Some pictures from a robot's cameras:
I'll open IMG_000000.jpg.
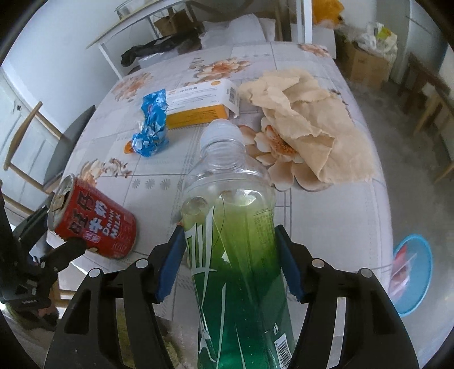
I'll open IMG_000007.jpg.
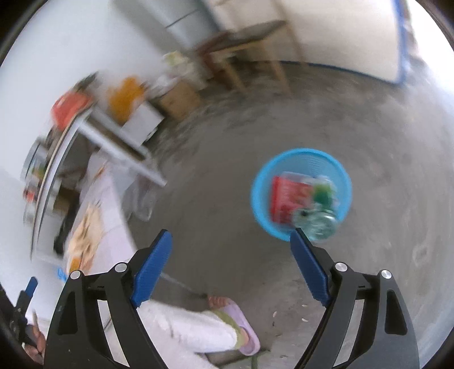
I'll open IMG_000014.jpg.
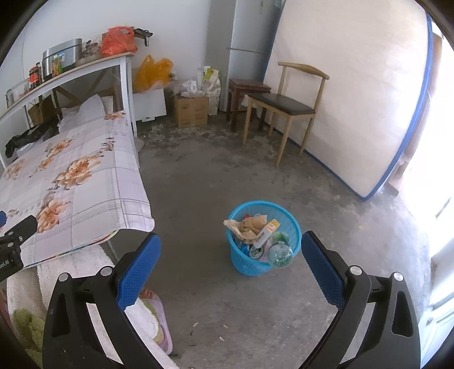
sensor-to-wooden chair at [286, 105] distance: 978 mm
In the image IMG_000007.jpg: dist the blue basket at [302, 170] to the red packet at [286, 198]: 99 mm
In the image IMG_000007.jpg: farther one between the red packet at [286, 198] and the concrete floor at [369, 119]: the concrete floor
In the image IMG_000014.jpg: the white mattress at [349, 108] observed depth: 918 mm
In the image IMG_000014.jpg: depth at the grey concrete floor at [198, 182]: 973 mm
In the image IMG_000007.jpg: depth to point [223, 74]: 1127 mm
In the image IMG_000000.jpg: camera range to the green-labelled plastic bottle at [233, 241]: 92 mm
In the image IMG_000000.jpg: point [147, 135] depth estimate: 193 mm
